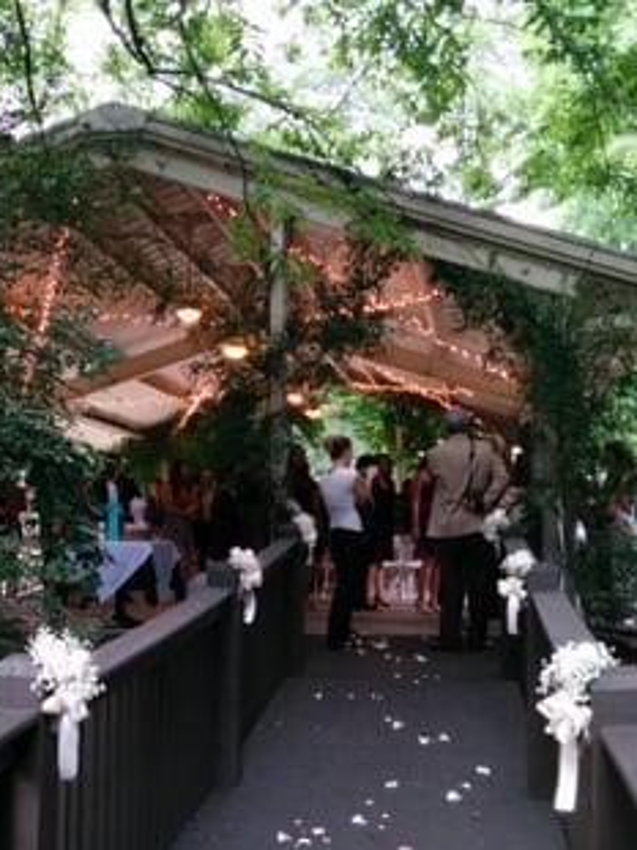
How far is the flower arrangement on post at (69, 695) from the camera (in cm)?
354.5
